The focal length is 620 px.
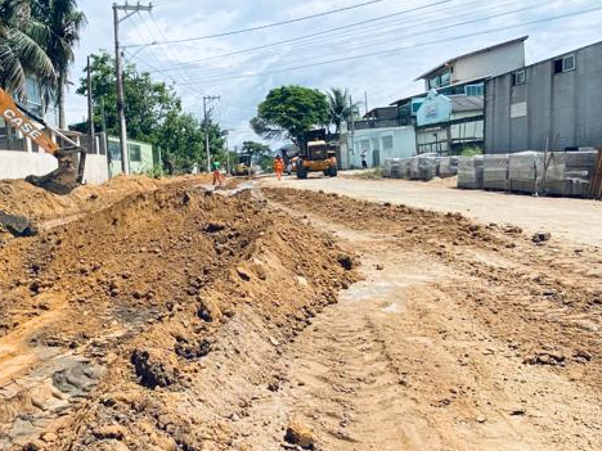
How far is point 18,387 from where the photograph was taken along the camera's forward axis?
176 inches

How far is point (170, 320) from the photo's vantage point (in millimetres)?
5546

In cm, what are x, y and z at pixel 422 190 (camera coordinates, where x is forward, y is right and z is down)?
(2556, 463, -141)

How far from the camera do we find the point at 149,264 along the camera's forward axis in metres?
8.32

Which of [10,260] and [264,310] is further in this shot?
[10,260]

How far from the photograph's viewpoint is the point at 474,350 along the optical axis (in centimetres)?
563

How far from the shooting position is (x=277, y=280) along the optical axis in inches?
287

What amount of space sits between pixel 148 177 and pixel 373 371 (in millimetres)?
32486

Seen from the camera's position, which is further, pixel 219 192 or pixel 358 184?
pixel 358 184

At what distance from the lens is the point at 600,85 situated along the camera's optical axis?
2568 cm

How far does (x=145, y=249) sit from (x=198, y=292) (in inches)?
107

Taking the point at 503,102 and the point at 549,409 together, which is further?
the point at 503,102

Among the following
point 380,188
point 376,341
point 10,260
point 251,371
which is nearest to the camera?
point 251,371

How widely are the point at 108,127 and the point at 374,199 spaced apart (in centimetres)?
4169

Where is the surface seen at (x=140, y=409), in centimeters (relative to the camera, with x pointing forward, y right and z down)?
(366, -97, 110)

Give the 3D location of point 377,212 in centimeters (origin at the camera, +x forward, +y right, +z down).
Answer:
(1582, 179, -34)

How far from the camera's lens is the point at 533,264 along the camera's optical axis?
29.4 feet

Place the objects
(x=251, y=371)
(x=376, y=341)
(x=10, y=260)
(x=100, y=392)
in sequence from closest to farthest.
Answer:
(x=100, y=392) → (x=251, y=371) → (x=376, y=341) → (x=10, y=260)

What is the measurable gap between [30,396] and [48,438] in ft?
3.11

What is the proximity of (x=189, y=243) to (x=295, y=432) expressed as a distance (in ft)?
19.1

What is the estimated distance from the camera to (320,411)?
4.37 meters

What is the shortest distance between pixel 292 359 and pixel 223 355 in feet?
2.26

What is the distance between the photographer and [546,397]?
4660mm
